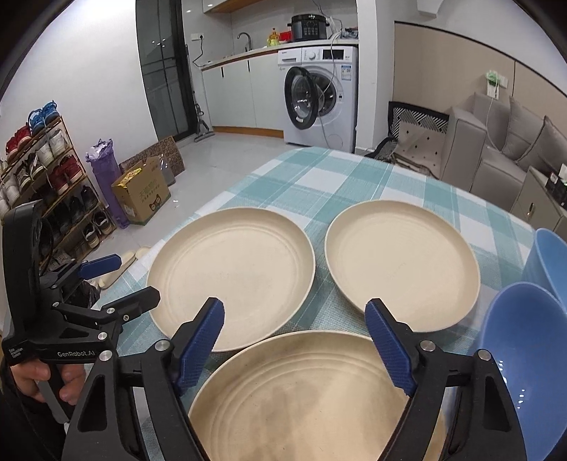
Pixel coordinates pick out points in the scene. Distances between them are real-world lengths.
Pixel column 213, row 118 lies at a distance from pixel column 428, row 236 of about 271cm.
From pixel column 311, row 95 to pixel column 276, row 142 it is 76cm.
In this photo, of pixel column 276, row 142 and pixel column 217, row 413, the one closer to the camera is pixel column 217, row 413.
